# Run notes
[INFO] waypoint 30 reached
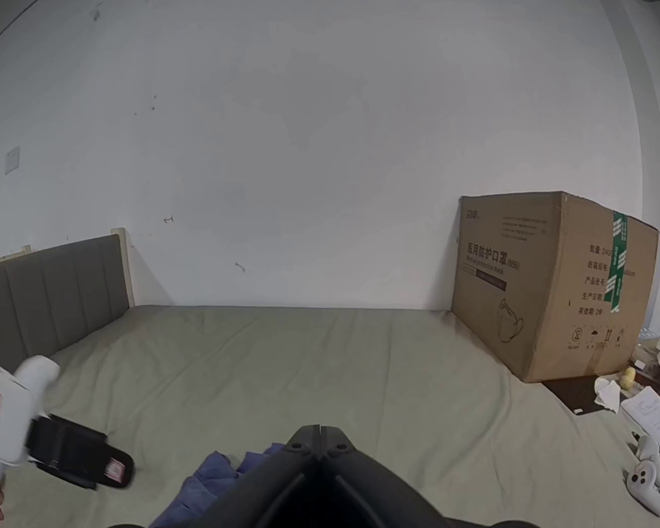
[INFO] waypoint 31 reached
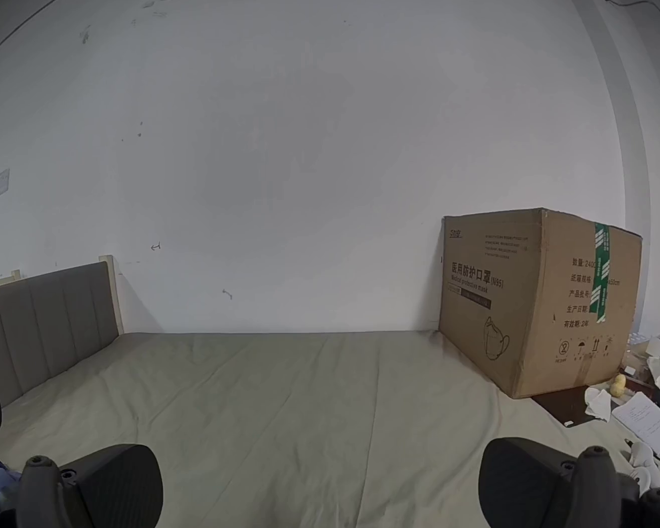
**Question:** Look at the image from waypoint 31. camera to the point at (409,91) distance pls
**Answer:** approximately 109.9 cm

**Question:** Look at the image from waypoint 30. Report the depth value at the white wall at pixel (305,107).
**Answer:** approximately 106.0 cm

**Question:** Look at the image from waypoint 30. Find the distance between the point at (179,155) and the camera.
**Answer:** approximately 108.4 cm

